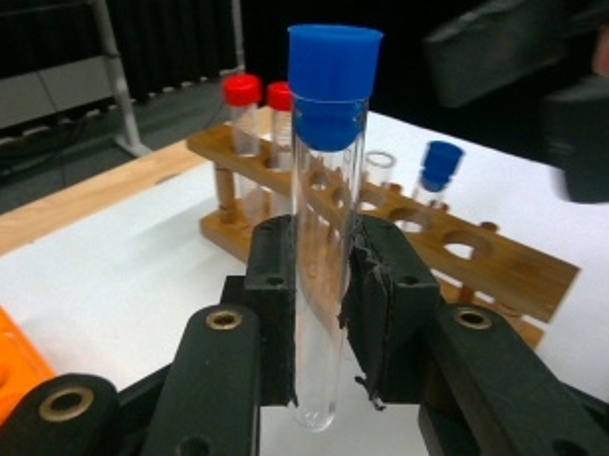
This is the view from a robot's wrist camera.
Prompt: The test tube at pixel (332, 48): which way does the wooden tube rack at pixel (508, 278) have to move to get there, right or left?
(A) right
(B) left
Response: B

Prompt: With respect to the blue cap at pixel (443, 155), what is the relative position of the wooden tube rack at pixel (508, 278) along the camera's left/right, up/down and forward/back axes?
(A) right: 2.6 cm, down: 5.4 cm, back: 0.7 cm
(B) left: 2.6 cm, down: 5.4 cm, back: 0.7 cm
(C) right: 2.6 cm, up: 5.4 cm, back: 0.7 cm
(D) left: 2.6 cm, up: 5.4 cm, back: 0.7 cm
Response: A

Prompt: What is the depth of the test tube relative to the blue cap at pixel (443, 155), as seen from the camera: farther or closer?
(A) closer
(B) farther
Response: A

Prompt: Is the blue cap at pixel (443, 155) narrow enough for fingers limited to a 3 cm opening?
(A) No
(B) Yes
Response: B

Prompt: Assuming the test tube stays put, should the wooden tube rack at pixel (508, 278) be carried down or up in the picture to reach it?
(A) up
(B) down
Response: A

